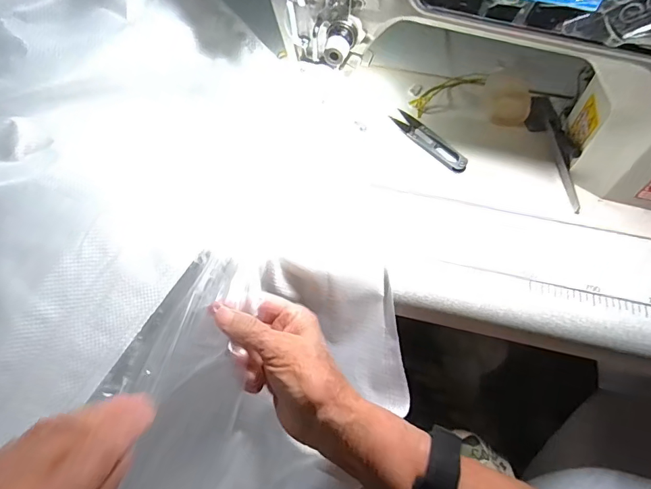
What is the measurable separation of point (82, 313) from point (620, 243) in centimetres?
44.5

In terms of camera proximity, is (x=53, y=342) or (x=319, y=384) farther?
(x=53, y=342)

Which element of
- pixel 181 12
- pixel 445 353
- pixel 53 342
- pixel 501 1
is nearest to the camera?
pixel 501 1

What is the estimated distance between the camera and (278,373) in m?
0.289

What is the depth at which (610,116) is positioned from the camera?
345 mm

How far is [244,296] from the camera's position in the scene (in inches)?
13.06

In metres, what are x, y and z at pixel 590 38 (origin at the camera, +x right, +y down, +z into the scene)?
(0.175, -0.136, 0.282)

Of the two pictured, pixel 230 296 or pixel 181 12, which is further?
pixel 181 12

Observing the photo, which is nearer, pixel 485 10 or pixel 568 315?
pixel 485 10

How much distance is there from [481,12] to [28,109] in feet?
1.159

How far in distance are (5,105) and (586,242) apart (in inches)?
19.37

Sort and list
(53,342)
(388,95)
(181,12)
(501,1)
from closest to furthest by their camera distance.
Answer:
(501,1), (53,342), (181,12), (388,95)

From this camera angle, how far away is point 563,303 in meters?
0.337

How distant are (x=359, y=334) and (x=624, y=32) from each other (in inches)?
11.16

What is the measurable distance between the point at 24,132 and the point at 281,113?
21.8 centimetres

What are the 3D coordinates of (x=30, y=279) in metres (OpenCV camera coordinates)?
(-0.221, 0.026, 0.319)

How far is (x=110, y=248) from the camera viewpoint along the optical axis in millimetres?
338

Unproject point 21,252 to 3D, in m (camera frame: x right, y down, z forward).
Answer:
(-0.229, 0.006, 0.321)

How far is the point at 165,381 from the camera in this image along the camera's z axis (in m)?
0.309

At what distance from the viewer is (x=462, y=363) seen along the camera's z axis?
503 millimetres

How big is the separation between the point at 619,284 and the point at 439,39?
349 mm

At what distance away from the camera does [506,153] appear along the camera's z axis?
1.390ft

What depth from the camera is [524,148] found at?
42.6 cm
